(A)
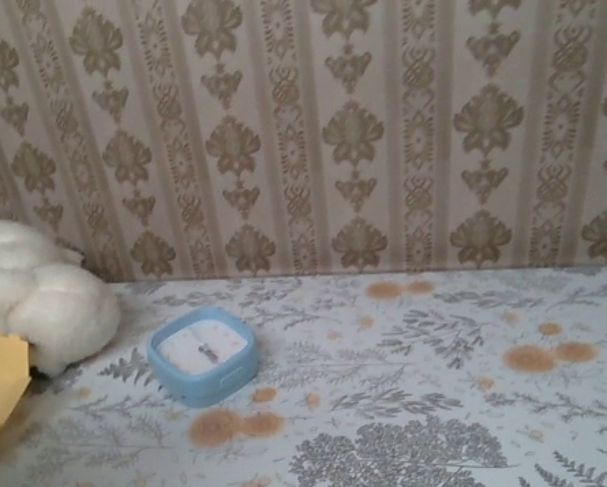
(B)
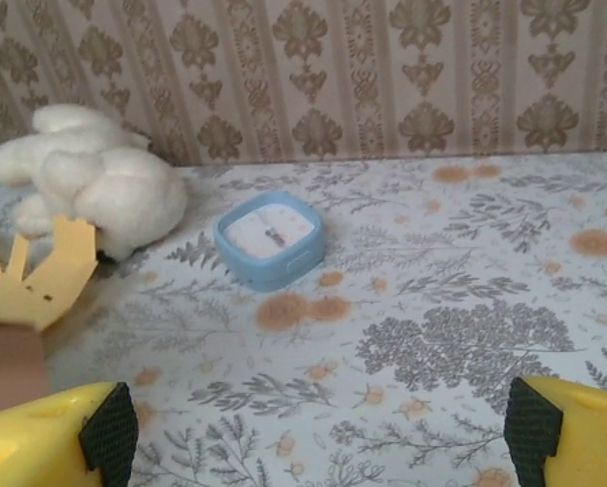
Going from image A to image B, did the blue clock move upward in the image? yes
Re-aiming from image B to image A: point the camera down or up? up
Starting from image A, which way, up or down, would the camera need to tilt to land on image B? down
